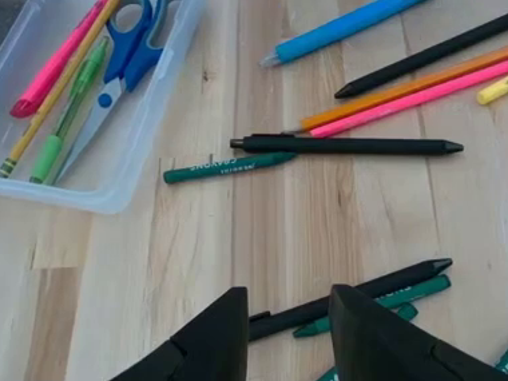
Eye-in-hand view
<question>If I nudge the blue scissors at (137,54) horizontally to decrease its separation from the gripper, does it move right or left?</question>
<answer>right</answer>
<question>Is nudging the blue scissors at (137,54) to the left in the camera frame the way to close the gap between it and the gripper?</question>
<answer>no</answer>
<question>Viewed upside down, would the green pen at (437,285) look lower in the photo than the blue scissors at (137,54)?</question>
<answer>no</answer>
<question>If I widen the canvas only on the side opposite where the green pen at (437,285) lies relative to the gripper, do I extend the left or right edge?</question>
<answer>left</answer>
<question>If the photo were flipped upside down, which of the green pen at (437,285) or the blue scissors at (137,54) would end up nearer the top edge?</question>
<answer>the green pen</answer>
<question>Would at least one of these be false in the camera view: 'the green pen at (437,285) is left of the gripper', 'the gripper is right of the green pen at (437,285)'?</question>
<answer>yes</answer>
